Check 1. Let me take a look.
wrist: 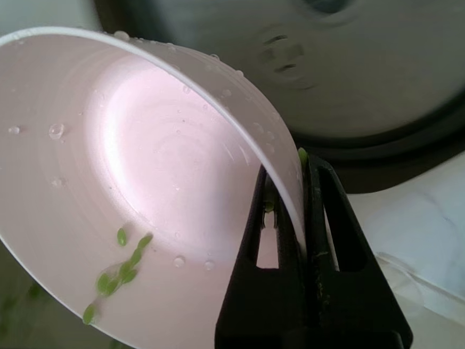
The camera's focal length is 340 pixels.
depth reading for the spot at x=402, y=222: 465 mm
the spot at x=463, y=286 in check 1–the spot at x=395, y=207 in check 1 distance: 177 mm
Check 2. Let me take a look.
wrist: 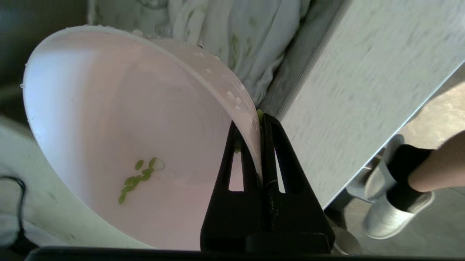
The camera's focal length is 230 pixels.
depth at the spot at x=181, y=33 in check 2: 414 mm
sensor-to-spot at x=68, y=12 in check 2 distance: 412 mm
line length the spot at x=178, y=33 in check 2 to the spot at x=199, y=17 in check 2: 48 mm
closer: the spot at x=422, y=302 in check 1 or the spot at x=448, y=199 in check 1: the spot at x=448, y=199 in check 1
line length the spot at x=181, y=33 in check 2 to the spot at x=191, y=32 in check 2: 19 mm
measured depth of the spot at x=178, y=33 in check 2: 414 mm
